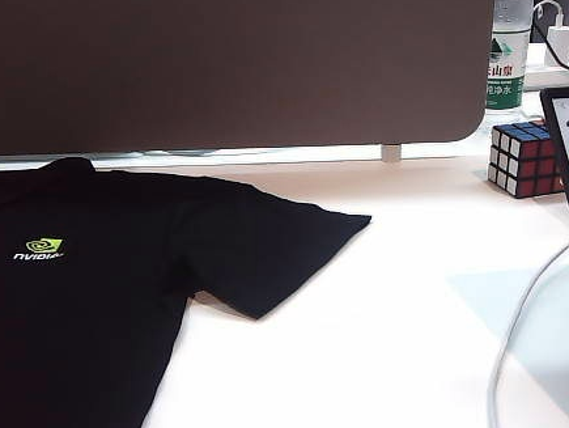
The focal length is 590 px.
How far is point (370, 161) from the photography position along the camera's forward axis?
0.692 meters

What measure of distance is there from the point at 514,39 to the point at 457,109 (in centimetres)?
12.4

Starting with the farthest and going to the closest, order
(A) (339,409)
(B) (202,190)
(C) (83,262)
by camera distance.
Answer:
(B) (202,190)
(C) (83,262)
(A) (339,409)

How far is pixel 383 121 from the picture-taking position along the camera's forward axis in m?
0.653

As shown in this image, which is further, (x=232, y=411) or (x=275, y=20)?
(x=275, y=20)

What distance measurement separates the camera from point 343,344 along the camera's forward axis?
37.9cm

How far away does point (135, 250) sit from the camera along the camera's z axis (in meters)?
0.501

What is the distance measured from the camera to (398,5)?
1.961 feet

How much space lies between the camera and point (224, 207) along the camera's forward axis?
22.69 inches

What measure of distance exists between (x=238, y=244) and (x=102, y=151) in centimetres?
25.6

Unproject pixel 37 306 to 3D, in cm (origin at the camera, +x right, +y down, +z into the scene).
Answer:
(-17.5, 6.6, 43.6)

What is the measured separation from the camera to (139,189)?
2.014 ft

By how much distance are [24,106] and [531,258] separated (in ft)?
1.755

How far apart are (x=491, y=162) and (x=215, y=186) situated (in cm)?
28.6

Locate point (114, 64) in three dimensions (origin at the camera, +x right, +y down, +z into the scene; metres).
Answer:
(-0.174, -0.153, 0.637)

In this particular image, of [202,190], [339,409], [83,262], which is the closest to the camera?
[339,409]

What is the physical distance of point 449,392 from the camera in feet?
1.090

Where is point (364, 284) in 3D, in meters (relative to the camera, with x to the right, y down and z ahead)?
(0.060, 0.054, 0.446)

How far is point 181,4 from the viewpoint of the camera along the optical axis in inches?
23.82

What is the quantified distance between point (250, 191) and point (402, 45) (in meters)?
0.217

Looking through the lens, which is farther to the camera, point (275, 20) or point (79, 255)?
point (275, 20)

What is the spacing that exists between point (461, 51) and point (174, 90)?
30.3 cm
